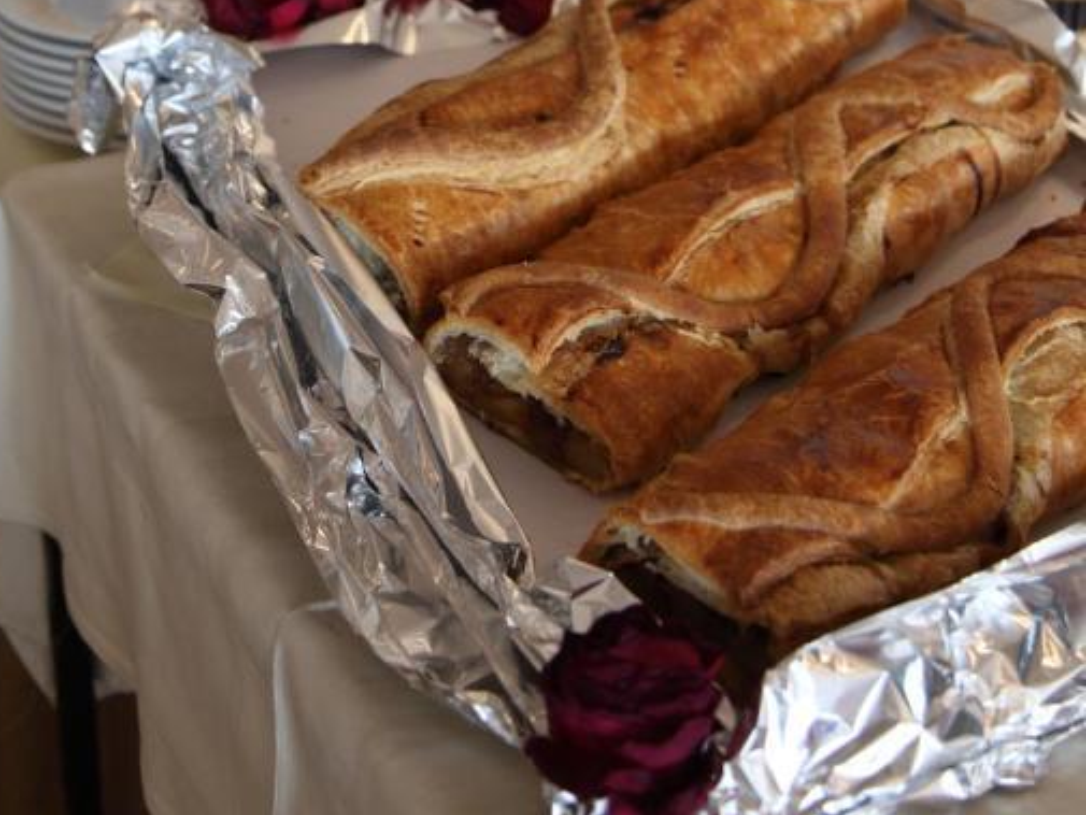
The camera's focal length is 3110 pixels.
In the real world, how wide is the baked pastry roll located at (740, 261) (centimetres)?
10
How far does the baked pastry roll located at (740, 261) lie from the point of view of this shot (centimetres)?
138
